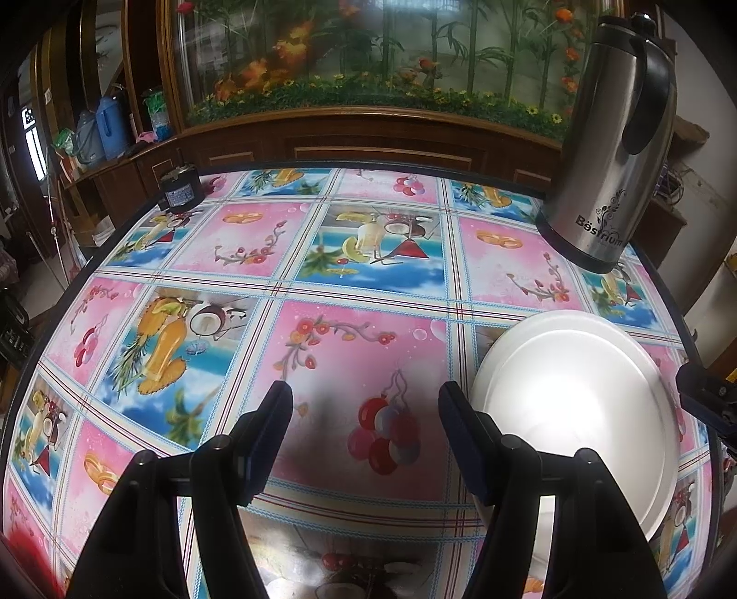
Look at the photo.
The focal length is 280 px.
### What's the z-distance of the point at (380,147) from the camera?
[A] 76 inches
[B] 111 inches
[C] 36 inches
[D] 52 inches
C

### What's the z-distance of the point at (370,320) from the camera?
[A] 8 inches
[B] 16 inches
A

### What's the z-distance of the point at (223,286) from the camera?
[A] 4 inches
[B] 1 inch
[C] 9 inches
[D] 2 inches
C

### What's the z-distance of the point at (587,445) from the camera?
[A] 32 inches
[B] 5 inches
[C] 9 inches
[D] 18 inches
B

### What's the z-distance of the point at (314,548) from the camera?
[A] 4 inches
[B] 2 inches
A

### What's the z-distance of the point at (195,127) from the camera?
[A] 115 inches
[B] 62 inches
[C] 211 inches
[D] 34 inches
D

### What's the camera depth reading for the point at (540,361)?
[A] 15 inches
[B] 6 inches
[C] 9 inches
B

